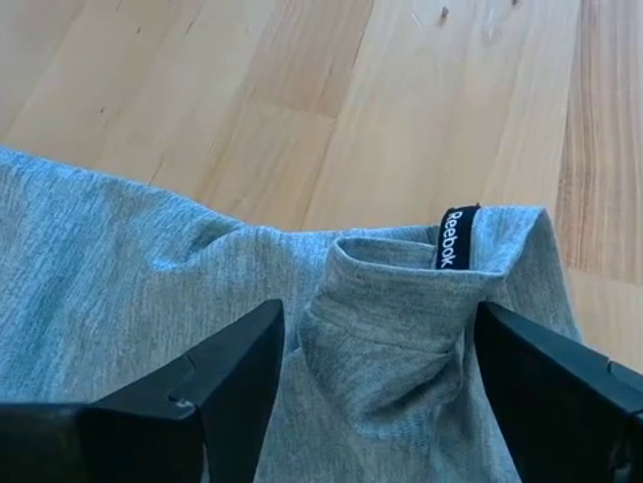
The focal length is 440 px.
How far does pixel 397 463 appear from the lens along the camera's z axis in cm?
11.9

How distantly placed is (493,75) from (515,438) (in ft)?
0.52

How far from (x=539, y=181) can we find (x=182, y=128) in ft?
0.49

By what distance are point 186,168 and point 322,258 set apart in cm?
7.5

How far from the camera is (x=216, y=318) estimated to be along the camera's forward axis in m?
0.14

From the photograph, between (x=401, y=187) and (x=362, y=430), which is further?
(x=401, y=187)

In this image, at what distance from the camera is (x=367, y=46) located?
0.648 feet

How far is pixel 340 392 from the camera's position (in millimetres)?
114

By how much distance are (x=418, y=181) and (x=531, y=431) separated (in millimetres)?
111

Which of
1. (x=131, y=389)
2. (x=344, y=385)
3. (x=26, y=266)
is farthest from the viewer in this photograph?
(x=26, y=266)

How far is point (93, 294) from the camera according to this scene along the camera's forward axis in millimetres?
152

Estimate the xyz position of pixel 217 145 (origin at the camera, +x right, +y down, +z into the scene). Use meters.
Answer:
(-0.043, -0.040, 0.182)

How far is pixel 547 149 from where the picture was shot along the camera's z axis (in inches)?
6.90

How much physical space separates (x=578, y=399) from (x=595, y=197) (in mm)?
130

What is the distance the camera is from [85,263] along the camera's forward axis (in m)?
0.16

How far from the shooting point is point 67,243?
0.16 metres

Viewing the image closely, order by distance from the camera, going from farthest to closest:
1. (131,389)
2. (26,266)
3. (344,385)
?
(26,266) → (344,385) → (131,389)

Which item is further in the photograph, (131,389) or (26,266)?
(26,266)

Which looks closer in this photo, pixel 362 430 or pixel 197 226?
pixel 362 430

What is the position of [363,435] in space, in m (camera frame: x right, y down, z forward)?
(0.012, 0.053, 0.118)

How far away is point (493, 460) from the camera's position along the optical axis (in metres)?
0.12

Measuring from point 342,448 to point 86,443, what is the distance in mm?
95

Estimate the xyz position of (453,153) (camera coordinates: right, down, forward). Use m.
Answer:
(0.054, -0.036, 0.176)
